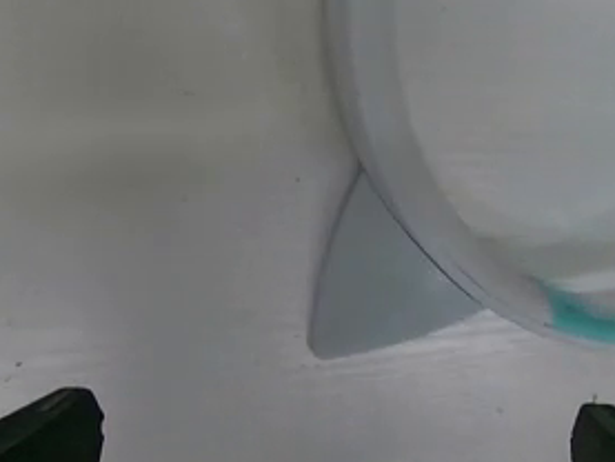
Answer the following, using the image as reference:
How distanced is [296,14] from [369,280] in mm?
74

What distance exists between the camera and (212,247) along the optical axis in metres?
0.228

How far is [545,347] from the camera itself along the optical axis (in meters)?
0.270

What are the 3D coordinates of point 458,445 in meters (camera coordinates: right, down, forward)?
(0.048, 0.068, 0.268)

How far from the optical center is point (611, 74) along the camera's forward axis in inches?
9.96

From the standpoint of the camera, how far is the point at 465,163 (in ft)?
0.804

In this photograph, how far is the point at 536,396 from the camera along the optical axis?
274 millimetres

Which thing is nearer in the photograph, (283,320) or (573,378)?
(283,320)

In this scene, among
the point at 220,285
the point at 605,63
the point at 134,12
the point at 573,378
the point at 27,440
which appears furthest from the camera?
the point at 573,378

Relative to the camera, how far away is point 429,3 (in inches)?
9.07

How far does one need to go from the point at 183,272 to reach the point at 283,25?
66 millimetres

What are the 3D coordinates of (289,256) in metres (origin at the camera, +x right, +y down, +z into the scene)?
(-0.004, 0.007, 0.235)

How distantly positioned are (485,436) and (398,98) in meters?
0.112

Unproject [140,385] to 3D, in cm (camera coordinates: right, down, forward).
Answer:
(-4.4, 4.1, 23.0)

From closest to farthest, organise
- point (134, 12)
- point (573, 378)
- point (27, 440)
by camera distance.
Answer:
point (27, 440) < point (134, 12) < point (573, 378)

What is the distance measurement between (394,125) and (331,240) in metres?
0.035

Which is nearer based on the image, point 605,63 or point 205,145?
point 205,145

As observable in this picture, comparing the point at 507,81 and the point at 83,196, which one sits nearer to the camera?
the point at 83,196

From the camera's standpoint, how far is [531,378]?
0.890ft

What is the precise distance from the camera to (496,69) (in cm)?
24.1

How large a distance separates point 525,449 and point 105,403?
13.6cm

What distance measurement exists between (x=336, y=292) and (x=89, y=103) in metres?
0.081

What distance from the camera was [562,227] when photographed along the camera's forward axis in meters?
0.261
